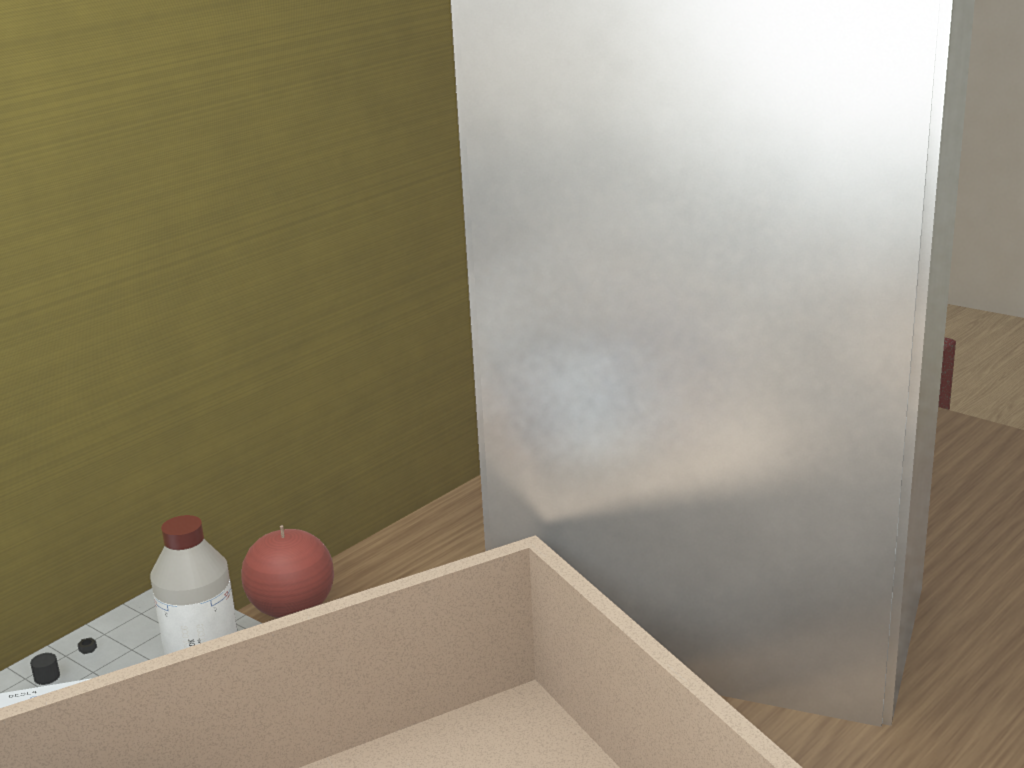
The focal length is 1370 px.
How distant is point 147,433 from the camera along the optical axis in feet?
4.86

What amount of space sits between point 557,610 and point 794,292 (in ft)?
0.94

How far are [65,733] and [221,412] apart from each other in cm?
70.7

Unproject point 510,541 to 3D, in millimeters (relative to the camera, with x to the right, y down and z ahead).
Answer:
(-1, 119, 1042)

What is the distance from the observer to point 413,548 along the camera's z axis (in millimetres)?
1241

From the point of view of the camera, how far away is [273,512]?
1.65m

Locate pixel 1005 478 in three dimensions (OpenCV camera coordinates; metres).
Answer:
(0.470, 0.090, 1.309)

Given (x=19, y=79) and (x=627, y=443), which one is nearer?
(x=627, y=443)

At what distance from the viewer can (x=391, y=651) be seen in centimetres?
97.4

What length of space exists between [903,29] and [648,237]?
0.20 m

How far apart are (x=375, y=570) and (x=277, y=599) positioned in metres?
0.12

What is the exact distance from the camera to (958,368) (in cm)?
329.7

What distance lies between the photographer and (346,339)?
166.9 cm

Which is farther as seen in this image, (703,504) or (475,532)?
(475,532)

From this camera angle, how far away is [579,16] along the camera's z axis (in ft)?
2.81

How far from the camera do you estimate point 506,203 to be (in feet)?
3.05

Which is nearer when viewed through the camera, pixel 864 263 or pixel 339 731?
pixel 864 263
